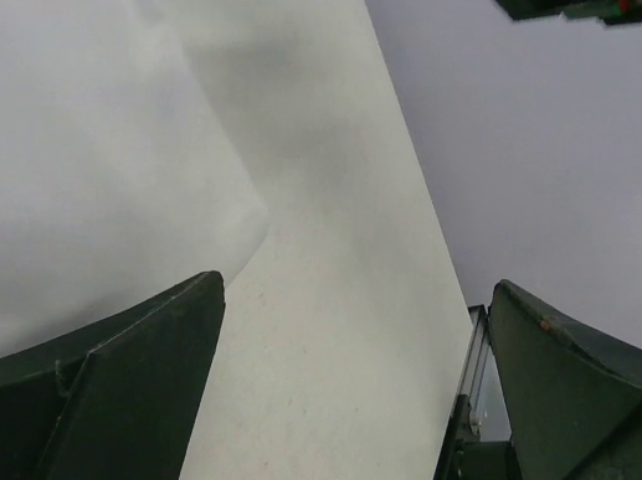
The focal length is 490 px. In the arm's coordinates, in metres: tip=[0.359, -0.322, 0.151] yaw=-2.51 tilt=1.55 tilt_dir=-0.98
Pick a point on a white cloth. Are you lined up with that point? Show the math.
White cloth: at (116, 192)
Where the gripper would land if lowered straight down: (87, 356)
Offset right in the image ≈ -0.017 m (measured parallel to the ground, though from here the point appears right of the landing spot)
Offset up in the image ≈ 0.075 m
Image right, in the arm's axes = (cos(yaw), sin(yaw)) = (cos(-2.51), sin(-2.51)) = (-0.807, -0.590)
Image up, in the arm's axes = (-sin(yaw), cos(yaw)) = (0.590, -0.807)
Move = offset right * image right + offset up * image up = -0.017 * (-0.807, -0.590) + 0.075 * (0.590, -0.807) = (0.058, -0.050) m
Target = tip + move = (0.359, -0.322) + (0.058, -0.050) = (0.417, -0.372) m
Distance to move = sqrt(0.058^2 + (-0.050)^2) = 0.077 m
Lined up (within 0.02 m)? 0.077 >= 0.02, so no
